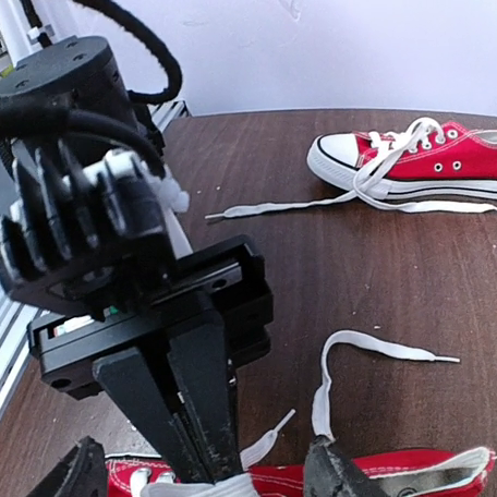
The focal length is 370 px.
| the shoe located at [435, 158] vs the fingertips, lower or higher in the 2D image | higher |
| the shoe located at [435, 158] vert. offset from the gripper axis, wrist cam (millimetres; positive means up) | 57 |
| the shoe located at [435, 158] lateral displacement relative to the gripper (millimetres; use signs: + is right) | 223 |
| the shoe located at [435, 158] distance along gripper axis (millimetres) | 244 |
